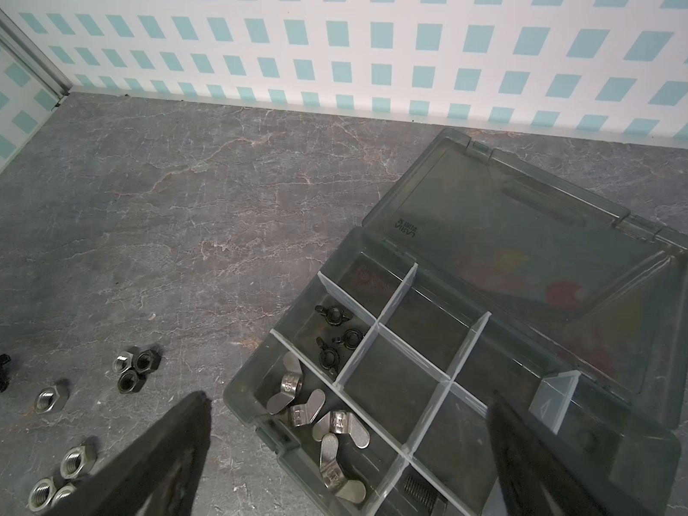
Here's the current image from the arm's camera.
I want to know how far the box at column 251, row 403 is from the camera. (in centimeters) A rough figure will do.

28cm

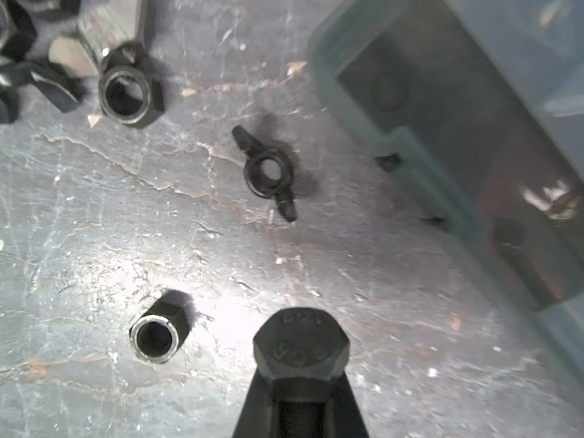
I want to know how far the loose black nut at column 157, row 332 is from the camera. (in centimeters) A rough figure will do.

15cm

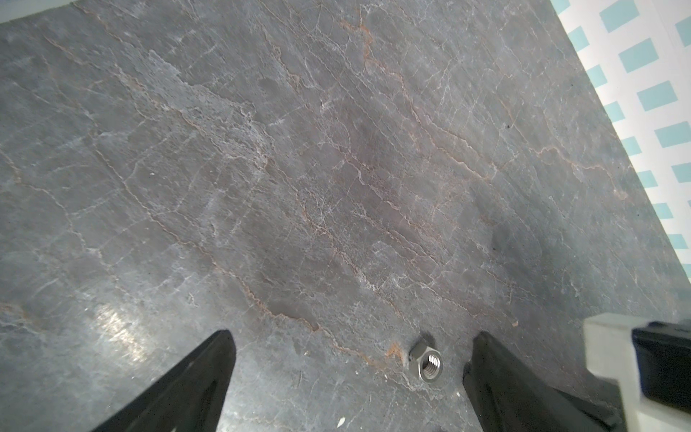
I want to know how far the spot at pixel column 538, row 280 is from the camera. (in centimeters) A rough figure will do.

26cm

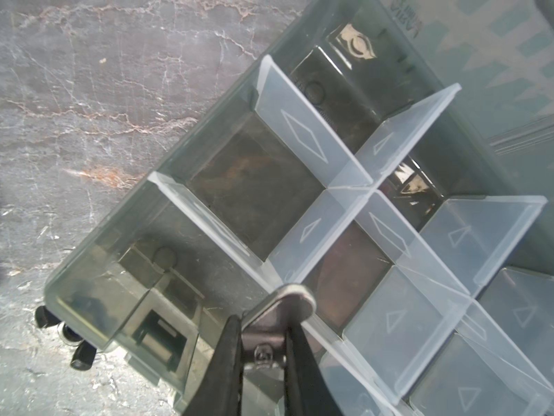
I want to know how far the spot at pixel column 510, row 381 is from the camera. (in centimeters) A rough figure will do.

15cm

